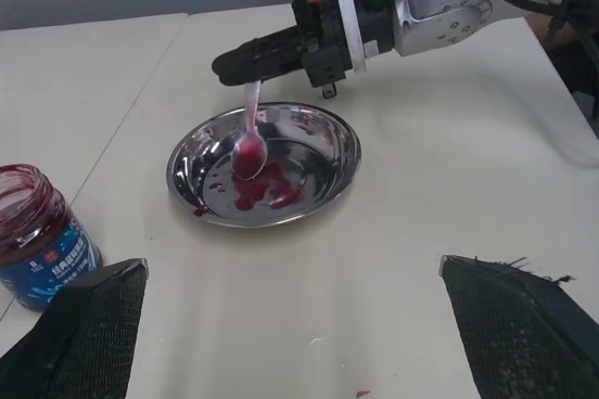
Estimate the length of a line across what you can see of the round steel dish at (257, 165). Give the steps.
Real size ≈ 13.6 cm
Edge pixels: (167, 182), (359, 147)
Size in the image = √((359 − 167)² + (182 − 147)²) = 195 px
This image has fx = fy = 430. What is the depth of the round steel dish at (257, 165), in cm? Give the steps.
Depth = focal length × real size ÷ size in the image = 430 × 13.6 ÷ 195 = 30.0 cm
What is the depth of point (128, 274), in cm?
8.9
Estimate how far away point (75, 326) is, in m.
0.067
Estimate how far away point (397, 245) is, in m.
0.264
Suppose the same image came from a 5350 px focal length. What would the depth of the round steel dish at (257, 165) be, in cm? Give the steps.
Depth = focal length × real size ÷ size in the image = 5350 × 13.6 ÷ 195 = 373.1 cm
